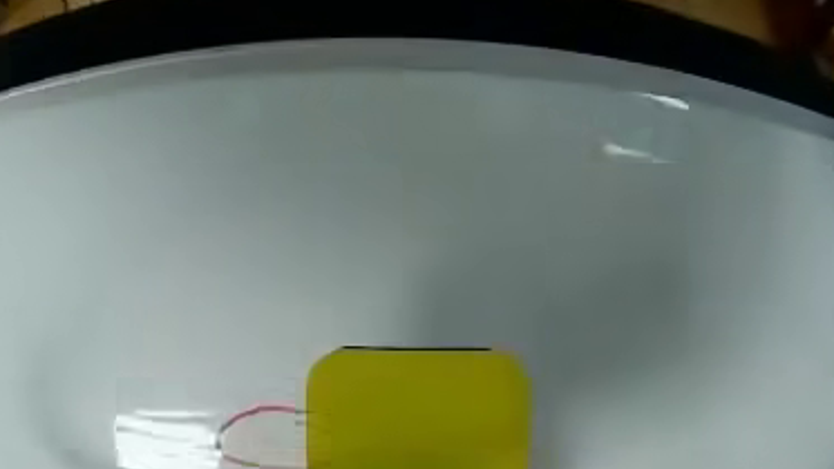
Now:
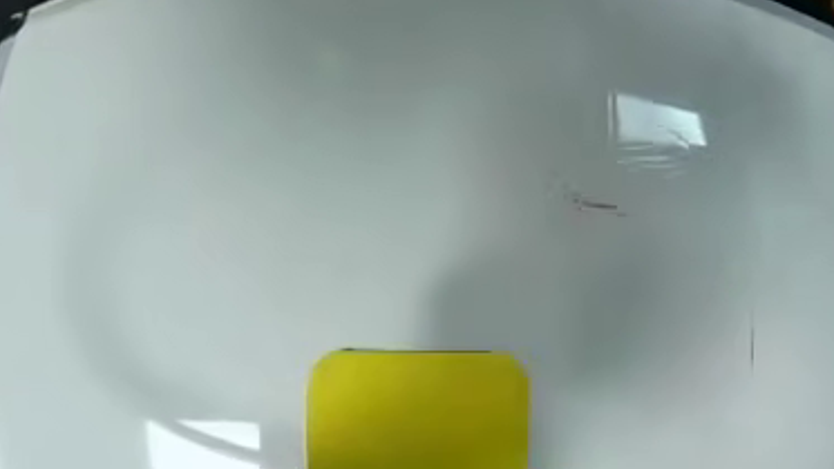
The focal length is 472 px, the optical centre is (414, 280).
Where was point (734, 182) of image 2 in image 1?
hidden
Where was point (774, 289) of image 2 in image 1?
out of view
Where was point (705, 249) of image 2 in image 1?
out of view
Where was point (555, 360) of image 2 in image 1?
out of view
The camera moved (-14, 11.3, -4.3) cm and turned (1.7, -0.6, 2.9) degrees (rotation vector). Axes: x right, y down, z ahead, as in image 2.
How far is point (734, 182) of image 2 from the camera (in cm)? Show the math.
Same point in image 1: hidden, so can't triangulate
Depth: about 21.3 cm
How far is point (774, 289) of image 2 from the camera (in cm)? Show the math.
Same point in image 1: out of view, so can't triangulate
Depth: about 20.7 cm
